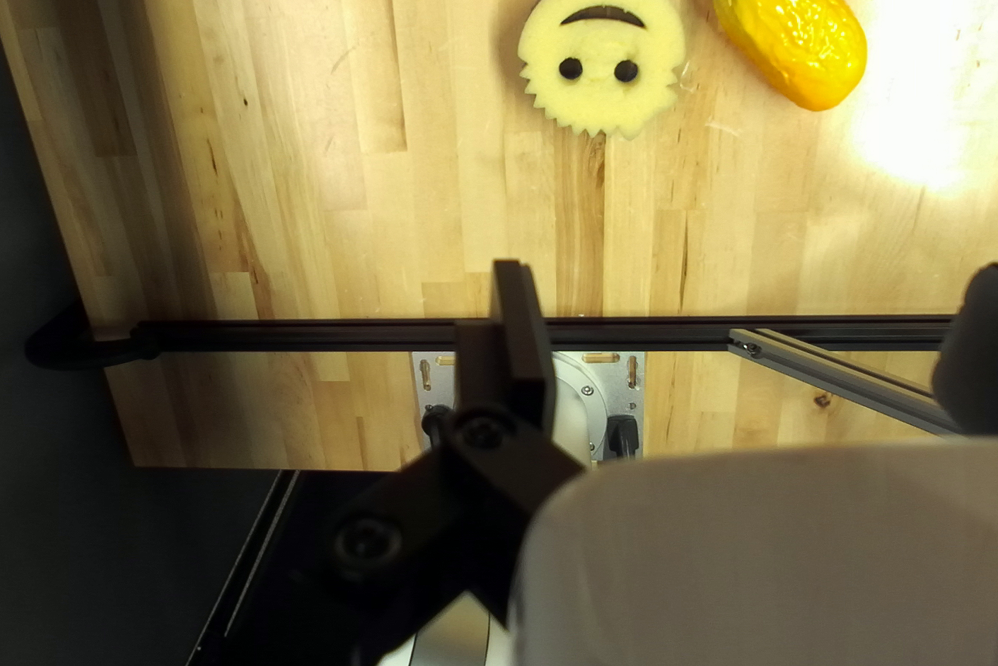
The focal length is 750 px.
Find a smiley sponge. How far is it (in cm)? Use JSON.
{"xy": [602, 38], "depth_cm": 46.6}
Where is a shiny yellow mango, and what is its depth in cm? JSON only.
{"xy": [791, 25], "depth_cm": 43.6}
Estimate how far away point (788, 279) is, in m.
0.55
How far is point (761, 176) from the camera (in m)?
0.52
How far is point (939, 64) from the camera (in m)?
0.48
